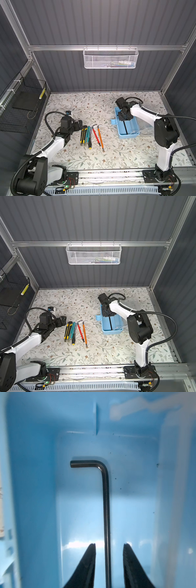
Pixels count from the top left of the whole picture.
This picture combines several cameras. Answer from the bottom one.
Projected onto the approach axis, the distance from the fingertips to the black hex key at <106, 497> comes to 6.4 centimeters.
